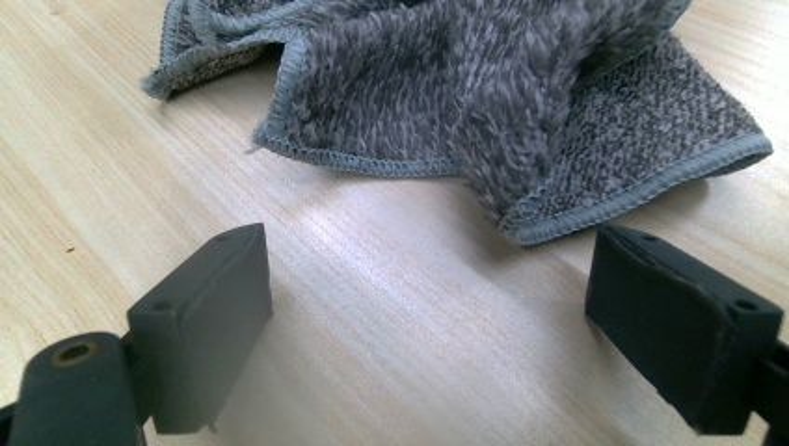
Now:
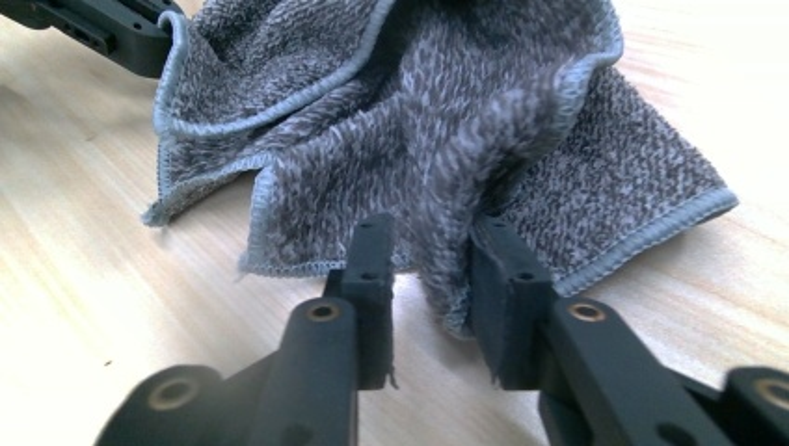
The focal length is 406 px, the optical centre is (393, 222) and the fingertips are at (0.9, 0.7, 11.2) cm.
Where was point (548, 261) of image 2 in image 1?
[581, 185]
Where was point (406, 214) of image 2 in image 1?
[433, 123]
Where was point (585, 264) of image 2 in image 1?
[619, 192]
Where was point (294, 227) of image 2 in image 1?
[320, 106]
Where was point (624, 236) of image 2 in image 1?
[661, 168]
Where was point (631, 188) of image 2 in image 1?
[670, 126]
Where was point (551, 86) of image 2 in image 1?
out of view
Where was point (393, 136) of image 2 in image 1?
[432, 39]
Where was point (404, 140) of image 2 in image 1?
[446, 43]
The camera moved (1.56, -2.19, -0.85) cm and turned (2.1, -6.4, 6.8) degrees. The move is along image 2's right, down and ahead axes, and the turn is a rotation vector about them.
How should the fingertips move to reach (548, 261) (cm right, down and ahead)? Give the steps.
In image 1: (581, 185)
Lens distortion: small
Without the rotation = (581, 185) rotated by (-2.1, 6.4, -6.8) degrees = (633, 172)
Disparity in y = 172 - 261 = -89 px
Pixels from centre = 172 - 222 = -50 px
Depth = (focal length × move down - pixels from centre × move ahead) / disparity = (406 × (-2.19) - (-50) × (-0.85)) / (-89) = (-889.14 - 42.5) / (-89) = -931.64 / (-89) = 10.5 cm
Right of the camera = (x - centre x) × depth / focal length = (548 - 393) × 10.5 / 406 = 4.0 cm
Down from the camera = (y - centre y) × depth / focal length = (261 - 222) × 10.5 / 406 = 1.0 cm
From the fingertips = (right, down, depth) - fingertips = (4.0, 1.0, 10.5) - (0.9, 0.7, 11.2) = (3.1, 0.3, -0.7) cm
Would the fingertips close on that exact spot? maybe
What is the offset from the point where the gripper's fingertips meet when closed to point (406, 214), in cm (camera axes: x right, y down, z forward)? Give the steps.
In image 1: (433, 123)
Lens distortion: small
Without the rotation = (433, 123) rotated by (-2.1, 6.4, -6.8) degrees = (468, 130)
Disparity in y = 130 - 214 = -84 px
Pixels from centre = 130 - 222 = -92 px
Depth = (focal length × move down - pixels from centre × move ahead) / disparity = (406 × (-2.19) - (-92) × (-0.85)) / (-84) = (-889.14 - 78.2) / (-84) = -967.34 / (-84) = 11.5 cm
Right of the camera = (x - centre x) × depth / focal length = (406 - 393) × 11.5 / 406 = 0.4 cm
Down from the camera = (y - centre y) × depth / focal length = (214 - 222) × 11.5 / 406 = -0.2 cm
From the fingertips = (right, down, depth) - fingertips = (0.4, -0.2, 11.5) - (0.9, 0.7, 11.2) = (-0.5, -0.9, 0.3) cm
Would the fingertips close on that exact spot? maybe
